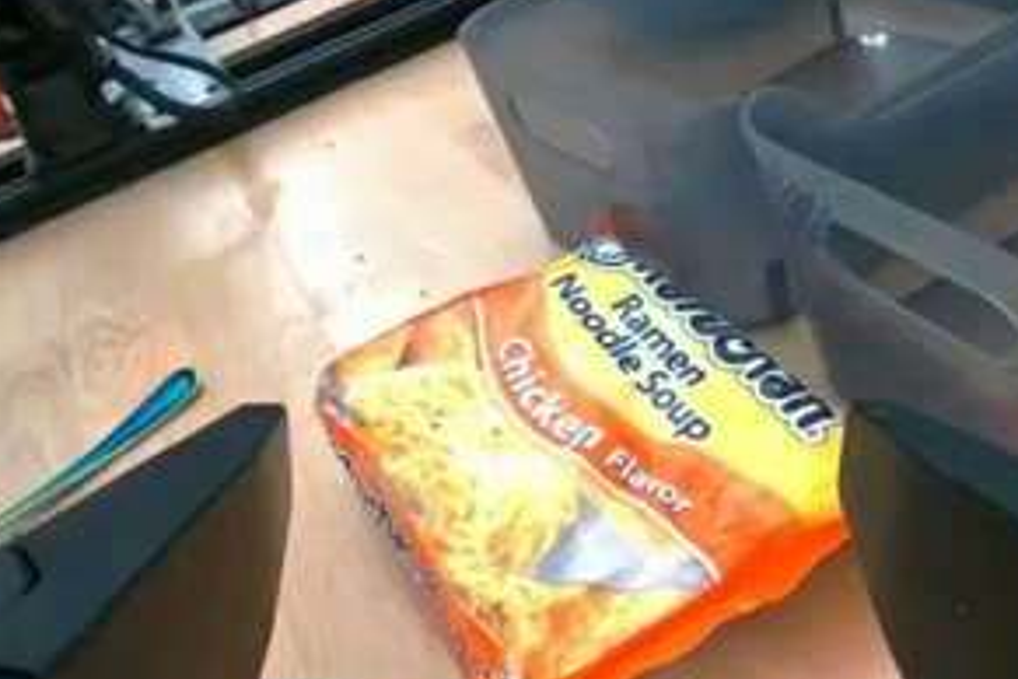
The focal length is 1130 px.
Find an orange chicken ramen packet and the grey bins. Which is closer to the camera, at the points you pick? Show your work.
Orange chicken ramen packet: pixel (596, 467), depth ≈ 26.2 cm
Grey bins: pixel (1009, 264), depth ≈ 20.2 cm
Comparison: 20.2 < 26.2
Closer: grey bins
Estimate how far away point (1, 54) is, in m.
0.550
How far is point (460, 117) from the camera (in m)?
0.532
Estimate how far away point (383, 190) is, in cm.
49.0
